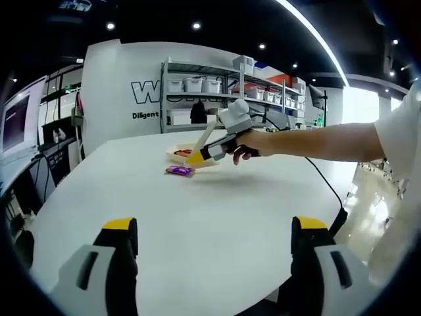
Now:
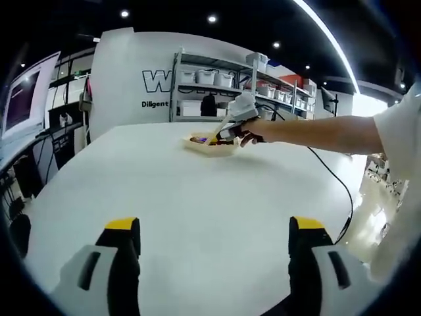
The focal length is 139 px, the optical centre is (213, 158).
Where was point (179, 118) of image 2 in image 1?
[170, 128]
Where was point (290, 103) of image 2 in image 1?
[280, 103]
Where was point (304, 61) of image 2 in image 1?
[291, 60]
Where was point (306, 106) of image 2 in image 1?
[296, 105]
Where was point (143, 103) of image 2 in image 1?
[134, 114]
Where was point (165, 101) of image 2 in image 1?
[155, 111]
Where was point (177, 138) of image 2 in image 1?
[164, 150]
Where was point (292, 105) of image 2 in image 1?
[282, 105]
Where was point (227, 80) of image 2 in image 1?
[215, 86]
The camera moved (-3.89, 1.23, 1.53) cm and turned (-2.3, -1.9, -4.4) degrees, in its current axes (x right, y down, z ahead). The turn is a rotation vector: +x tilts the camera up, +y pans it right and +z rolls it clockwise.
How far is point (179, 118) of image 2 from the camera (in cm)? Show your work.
Same point in image 1: (170, 128)
Lens distortion: small
With the camera's turn undone = (170, 128) rotated by (2.3, 1.9, 4.4) degrees = (177, 119)
Disparity in x = 177 - 179 = -2 px, too small to triangulate
Depth by eye ≈ 220.3 cm
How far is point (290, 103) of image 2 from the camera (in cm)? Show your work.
Same point in image 1: (280, 103)
Lens distortion: too large to triangulate
Depth by eye ≈ 307.7 cm
